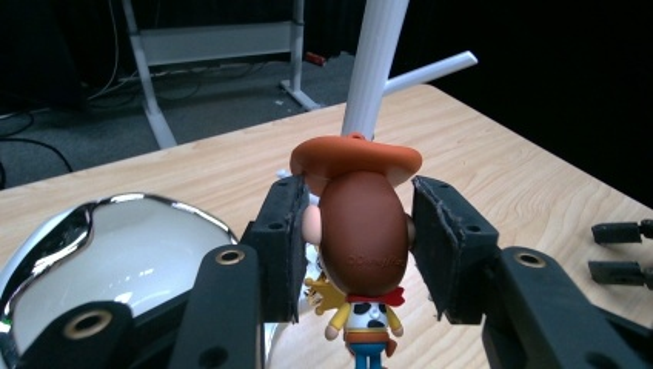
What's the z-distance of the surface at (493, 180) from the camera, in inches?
17.9 inches.

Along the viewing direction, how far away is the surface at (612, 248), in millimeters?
385 millimeters.

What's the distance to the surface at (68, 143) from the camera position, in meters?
1.412 meters.

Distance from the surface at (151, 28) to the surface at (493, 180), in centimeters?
153.4 centimeters.

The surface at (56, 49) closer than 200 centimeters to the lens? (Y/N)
Y.

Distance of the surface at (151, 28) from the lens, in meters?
1.427 meters.

